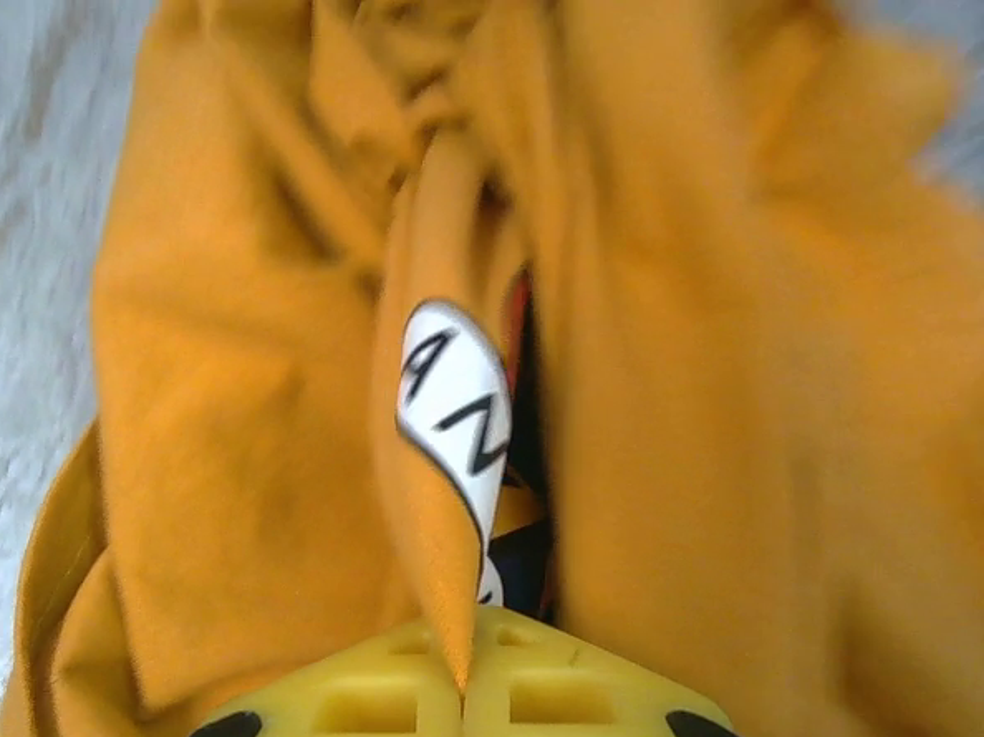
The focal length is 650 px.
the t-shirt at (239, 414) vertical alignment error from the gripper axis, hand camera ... up: 0.4 inches
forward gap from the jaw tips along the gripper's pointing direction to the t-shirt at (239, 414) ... 2.0 inches
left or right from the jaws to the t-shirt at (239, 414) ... left
